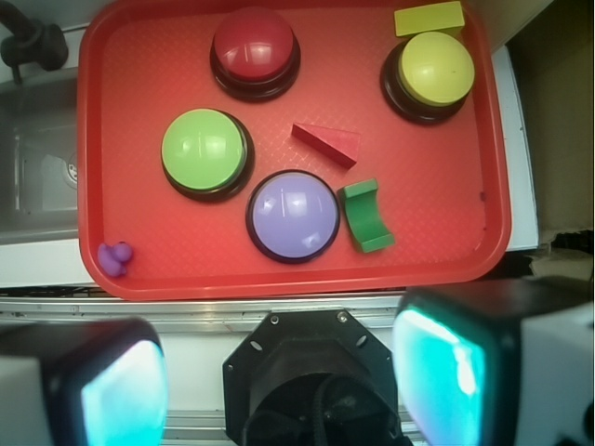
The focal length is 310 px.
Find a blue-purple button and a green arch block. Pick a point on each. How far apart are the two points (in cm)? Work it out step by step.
Blue-purple button: at (295, 214), depth ~ 26.3 cm
Green arch block: at (364, 216), depth ~ 28.5 cm
Offset across the image ~ 6.6 cm
Depth offset = 28.5 - 26.3 = 2.2 cm
Distance = sqrt(offset across the image**2 + depth offset**2) = sqrt(6.6**2 + 2.2**2) = 7.0 cm
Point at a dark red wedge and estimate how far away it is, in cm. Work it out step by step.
Location: (327, 143)
Edge pixels: (302, 141), (358, 152)
Apparent span = sqrt((358 - 302)**2 + (152 - 141)**2) = 57 px
True span ~ 5.5 cm
Distance from the camera = focal length * true span / apparent span = 310 * 5.5 / 57 = 29.9 cm
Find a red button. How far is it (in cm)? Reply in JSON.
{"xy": [256, 48], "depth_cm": 27.0}
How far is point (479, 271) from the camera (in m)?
0.28
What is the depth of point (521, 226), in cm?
30.0
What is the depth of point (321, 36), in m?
0.30
